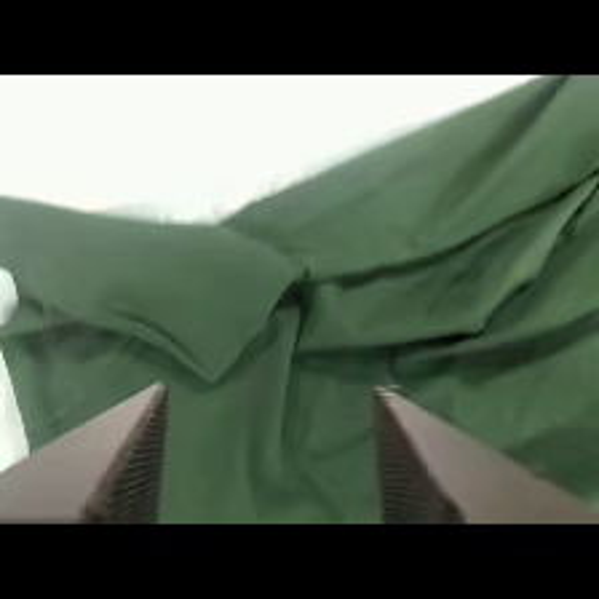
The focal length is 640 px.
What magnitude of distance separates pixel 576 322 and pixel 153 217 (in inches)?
12.43

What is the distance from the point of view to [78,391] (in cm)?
37.1

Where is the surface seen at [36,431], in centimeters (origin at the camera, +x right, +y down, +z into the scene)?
(-13.7, 6.9, 36.3)

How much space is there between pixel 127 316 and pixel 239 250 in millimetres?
80

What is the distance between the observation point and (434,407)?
44.3 cm

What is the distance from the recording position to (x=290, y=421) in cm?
41.1

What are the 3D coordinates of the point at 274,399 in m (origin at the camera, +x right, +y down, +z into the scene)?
(-0.003, 0.057, 0.407)

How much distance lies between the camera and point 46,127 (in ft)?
1.202

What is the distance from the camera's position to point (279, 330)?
0.410 m

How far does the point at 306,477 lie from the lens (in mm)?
412

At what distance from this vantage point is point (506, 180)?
0.466 meters

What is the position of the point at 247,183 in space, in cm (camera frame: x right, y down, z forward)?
(-2.0, -8.0, 40.5)

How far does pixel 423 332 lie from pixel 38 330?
0.807ft

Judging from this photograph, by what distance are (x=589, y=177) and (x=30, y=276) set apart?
0.401 metres

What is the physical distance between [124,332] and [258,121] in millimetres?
157

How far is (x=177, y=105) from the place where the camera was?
1.283 ft

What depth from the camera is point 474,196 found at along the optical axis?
458mm

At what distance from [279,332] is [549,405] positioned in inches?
8.45
